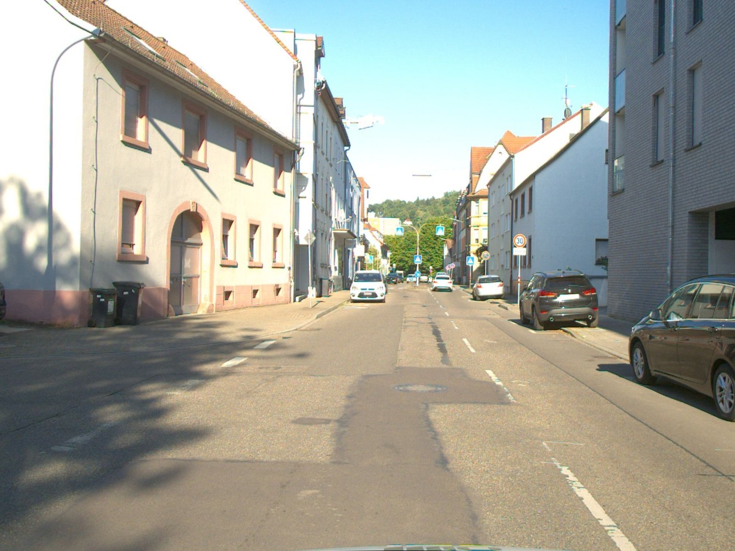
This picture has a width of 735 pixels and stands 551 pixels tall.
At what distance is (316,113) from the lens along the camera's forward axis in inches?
1473

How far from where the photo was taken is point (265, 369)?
1205 centimetres

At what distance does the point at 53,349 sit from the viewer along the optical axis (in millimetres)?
14428

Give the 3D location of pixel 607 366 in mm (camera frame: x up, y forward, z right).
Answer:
(-1543, 13040, 4278)

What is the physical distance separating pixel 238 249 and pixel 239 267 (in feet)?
2.07

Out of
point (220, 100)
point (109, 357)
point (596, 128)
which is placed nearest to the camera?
point (109, 357)

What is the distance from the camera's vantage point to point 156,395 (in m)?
9.46

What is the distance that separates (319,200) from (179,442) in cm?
3662

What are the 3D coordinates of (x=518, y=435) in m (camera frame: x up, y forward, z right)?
(-1.50, 7.25, 1.49)

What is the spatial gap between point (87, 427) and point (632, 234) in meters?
19.6

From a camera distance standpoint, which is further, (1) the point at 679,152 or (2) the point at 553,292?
(2) the point at 553,292

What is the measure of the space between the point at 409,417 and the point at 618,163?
1990 centimetres

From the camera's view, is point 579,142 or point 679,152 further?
point 579,142

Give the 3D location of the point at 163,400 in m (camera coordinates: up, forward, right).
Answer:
(-1.43, 9.01, -2.43)

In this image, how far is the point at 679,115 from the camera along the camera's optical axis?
63.6 ft

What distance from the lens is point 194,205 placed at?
939 inches

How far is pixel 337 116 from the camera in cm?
4980

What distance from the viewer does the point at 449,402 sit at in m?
8.93

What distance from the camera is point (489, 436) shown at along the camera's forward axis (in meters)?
7.20

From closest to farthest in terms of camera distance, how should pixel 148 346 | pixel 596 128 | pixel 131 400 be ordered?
pixel 131 400, pixel 148 346, pixel 596 128

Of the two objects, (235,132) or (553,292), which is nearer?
(553,292)

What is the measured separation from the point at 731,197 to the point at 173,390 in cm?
1277

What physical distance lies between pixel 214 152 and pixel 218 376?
50.5 feet
